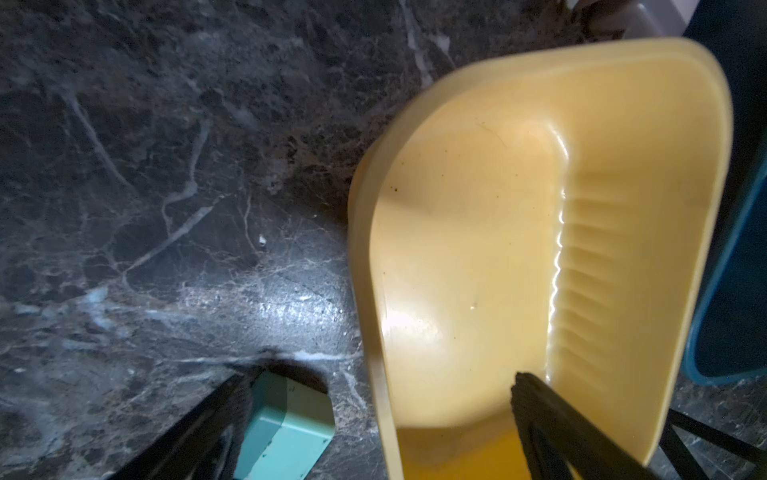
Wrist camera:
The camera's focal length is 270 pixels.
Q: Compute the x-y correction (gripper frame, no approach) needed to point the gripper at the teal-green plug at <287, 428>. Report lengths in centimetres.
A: left by 4.4 centimetres and down by 5.0 centimetres
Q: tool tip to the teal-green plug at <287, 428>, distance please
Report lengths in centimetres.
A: 6.8 centimetres
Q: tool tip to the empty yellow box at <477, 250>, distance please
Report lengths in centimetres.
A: 10.2 centimetres
